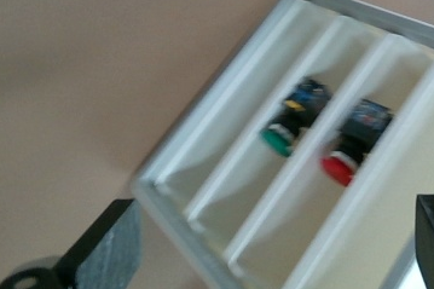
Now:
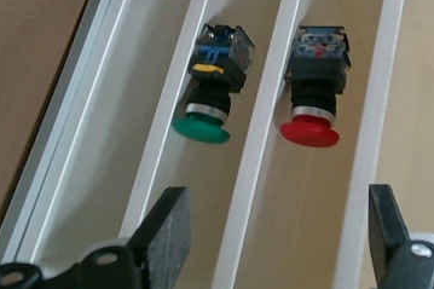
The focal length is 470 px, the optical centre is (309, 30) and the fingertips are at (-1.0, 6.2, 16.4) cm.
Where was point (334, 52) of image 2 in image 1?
[374, 124]
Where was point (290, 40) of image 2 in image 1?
[345, 105]
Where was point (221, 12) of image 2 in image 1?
[323, 71]
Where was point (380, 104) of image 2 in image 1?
[377, 166]
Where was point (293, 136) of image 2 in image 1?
[325, 169]
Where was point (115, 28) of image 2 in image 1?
[253, 60]
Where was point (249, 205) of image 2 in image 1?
[275, 198]
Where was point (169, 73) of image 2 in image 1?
[267, 99]
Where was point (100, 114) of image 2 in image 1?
[230, 109]
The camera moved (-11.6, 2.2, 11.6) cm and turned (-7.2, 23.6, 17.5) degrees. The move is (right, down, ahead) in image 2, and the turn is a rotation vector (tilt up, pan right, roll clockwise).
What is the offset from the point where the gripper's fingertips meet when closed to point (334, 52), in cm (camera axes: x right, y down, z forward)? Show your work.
Same point in image 1: (374, 124)
Lens distortion: small
With the camera's turn undone = (374, 124) rotated by (7.2, -23.6, -17.5) degrees = (197, 71)
Shift in x = 197 - 334 = -137 px
Pixels from centre = 197 - 309 = -112 px
Depth = (focal length * move right - pixels from centre * move ahead) / shift = (470 * (-11.6) - (-112) * 11.6) / (-137) = (-5452 - (-1299.2)) / (-137) = -4152.8 / (-137) = 30.3 cm
Right of the camera = (x - centre x) * depth / focal length = (334 - 309) * 30.3 / 470 = 1.6 cm
Down from the camera = (y - centre y) * depth / focal length = (52 - 30) * 30.3 / 470 = 1.4 cm
From the fingertips = (right, down, depth) - fingertips = (1.6, 1.4, 30.3) - (-1.0, 6.2, 16.4) = (2.6, -4.8, 13.9) cm
Would closing now pinch that exact spot? no
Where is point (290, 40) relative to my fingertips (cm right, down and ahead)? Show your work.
Same point in image 1: (345, 105)
Lens distortion: small
With the camera's turn undone = (345, 105) rotated by (7.2, -23.6, -17.5) degrees = (162, 63)
Shift in x = 162 - 290 = -128 px
Pixels from centre = 162 - 309 = -147 px
Depth = (focal length * move right - pixels from centre * move ahead) / shift = (470 * (-11.6) - (-147) * 11.6) / (-128) = (-5452 - (-1705.2)) / (-128) = -3746.8 / (-128) = 29.3 cm
Right of the camera = (x - centre x) * depth / focal length = (290 - 309) * 29.3 / 470 = -1.2 cm
Down from the camera = (y - centre y) * depth / focal length = (40 - 30) * 29.3 / 470 = 0.6 cm
From the fingertips = (right, down, depth) - fingertips = (-1.2, 0.6, 29.3) - (-1.0, 6.2, 16.4) = (-0.2, -5.6, 12.9) cm
Would closing now pinch that exact spot? no
